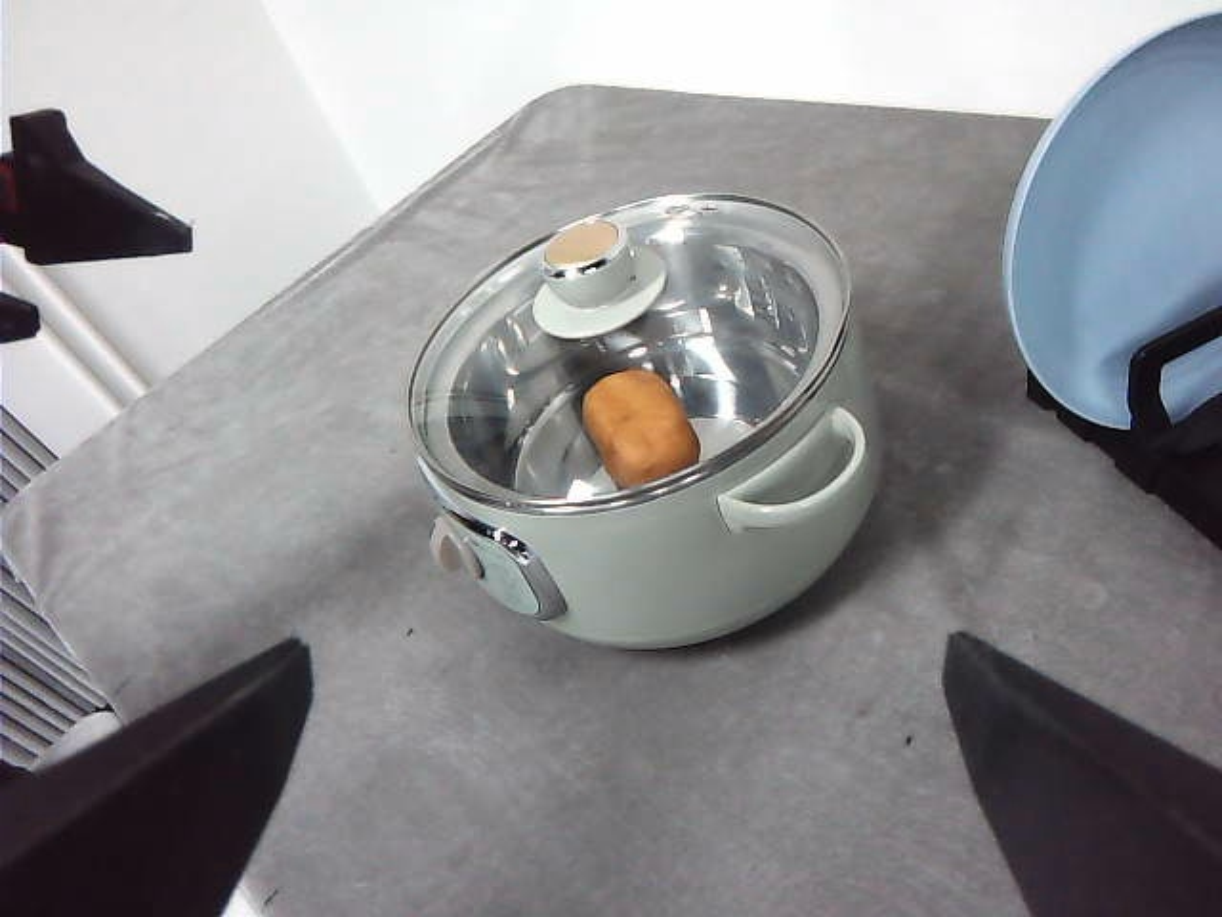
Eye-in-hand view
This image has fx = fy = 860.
The true width of the whole steamer is 0.227 metres.
